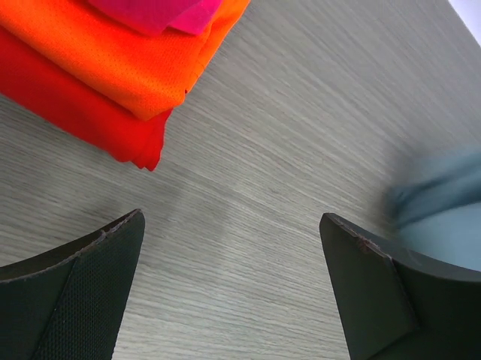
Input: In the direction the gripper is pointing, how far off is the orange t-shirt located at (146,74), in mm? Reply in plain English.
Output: For the fingertips to be even with the orange t-shirt located at (146,74), the arm must advance 18 millimetres.
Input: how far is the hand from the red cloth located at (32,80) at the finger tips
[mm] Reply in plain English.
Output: Right now, the red cloth located at (32,80) is 101 millimetres from the gripper tips.
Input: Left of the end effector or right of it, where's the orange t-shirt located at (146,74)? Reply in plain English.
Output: Aligning the TCP with the orange t-shirt located at (146,74) requires a shift to the left.
